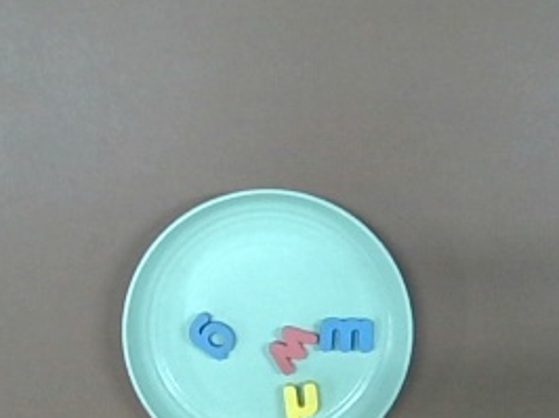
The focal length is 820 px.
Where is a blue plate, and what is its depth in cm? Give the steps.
Location: (265, 307)
Edges: (122, 330), (412, 330)
Apparent span = 412 - 122 = 290 px
Physical span ~ 20.0 cm
Distance from the camera = focal length * physical span / apparent span = 820 * 20.0 / 290 = 56.6 cm
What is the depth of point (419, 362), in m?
0.589
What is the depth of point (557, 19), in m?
0.555
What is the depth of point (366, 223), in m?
0.575
